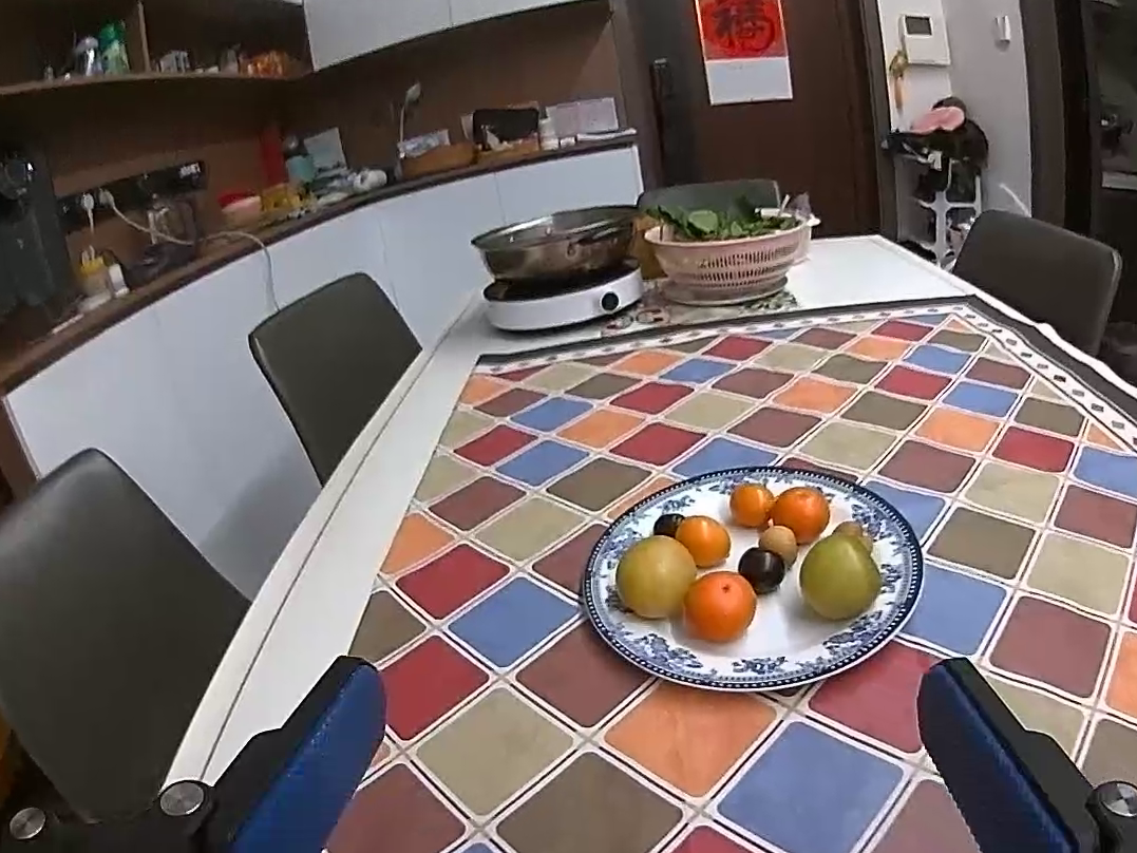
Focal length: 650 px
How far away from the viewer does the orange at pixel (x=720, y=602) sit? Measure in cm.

Close to 35.6 cm.

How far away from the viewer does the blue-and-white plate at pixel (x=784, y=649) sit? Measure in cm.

Close to 35.4 cm.

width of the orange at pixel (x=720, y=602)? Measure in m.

It measures about 0.041 m.

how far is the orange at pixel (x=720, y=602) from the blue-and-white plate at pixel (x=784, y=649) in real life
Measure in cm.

Somewhere around 4.7 cm.

